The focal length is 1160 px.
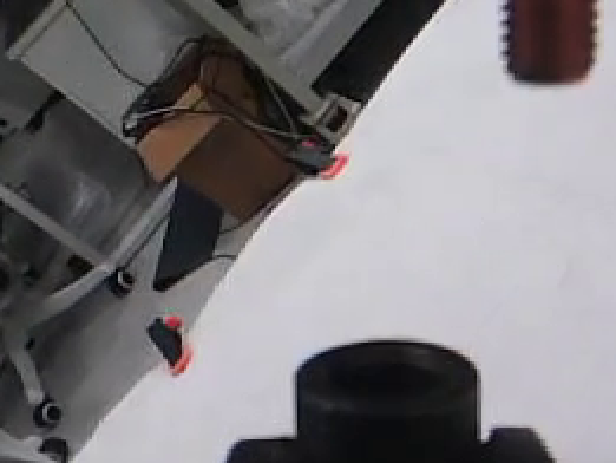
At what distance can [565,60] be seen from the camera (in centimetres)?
11.4

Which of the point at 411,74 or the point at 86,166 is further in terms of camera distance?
the point at 86,166

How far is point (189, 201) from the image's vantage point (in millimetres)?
2540

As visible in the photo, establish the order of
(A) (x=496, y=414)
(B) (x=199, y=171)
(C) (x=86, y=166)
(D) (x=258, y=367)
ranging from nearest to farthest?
(A) (x=496, y=414) < (D) (x=258, y=367) < (B) (x=199, y=171) < (C) (x=86, y=166)

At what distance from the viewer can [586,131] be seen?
1.768 feet

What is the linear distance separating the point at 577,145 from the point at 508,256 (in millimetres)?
64

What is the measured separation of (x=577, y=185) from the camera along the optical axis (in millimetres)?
518

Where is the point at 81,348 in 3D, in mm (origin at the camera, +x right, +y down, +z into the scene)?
(-479, 246, 2517)

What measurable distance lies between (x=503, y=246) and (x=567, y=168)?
47 mm

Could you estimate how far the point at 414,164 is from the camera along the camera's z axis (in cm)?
64.1

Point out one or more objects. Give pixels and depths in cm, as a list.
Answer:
- black sleeve (388, 395): 10.7 cm

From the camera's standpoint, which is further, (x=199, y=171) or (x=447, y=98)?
(x=199, y=171)

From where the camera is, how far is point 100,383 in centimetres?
234.2

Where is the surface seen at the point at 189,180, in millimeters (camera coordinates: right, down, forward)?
(-228, -99, 2253)

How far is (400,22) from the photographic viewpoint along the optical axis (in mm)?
2262

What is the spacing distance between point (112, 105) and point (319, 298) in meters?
1.939

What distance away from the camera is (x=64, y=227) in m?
2.793
